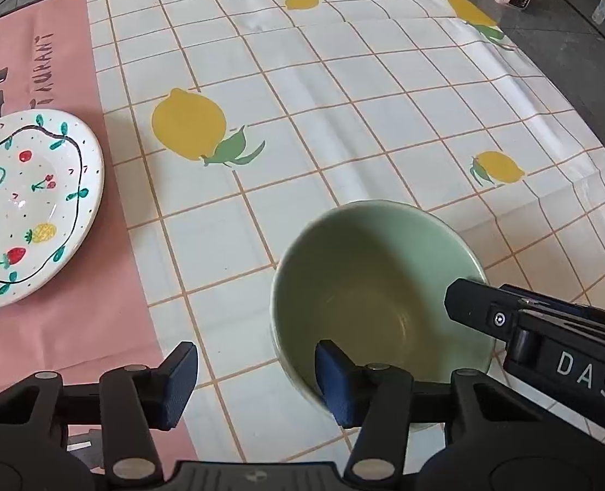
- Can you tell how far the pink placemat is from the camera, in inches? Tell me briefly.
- It's about 7.2in away.
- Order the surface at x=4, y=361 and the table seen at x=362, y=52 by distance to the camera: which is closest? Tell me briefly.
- I'd say the surface at x=4, y=361.
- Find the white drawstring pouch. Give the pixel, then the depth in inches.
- I can't answer that: there isn't a white drawstring pouch in the photo.
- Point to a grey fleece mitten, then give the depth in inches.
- I can't tell, because I don't see any grey fleece mitten.
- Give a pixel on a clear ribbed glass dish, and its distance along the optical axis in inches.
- There isn't a clear ribbed glass dish in this view.
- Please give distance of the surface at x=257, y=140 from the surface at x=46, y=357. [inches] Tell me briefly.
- ~7.1in
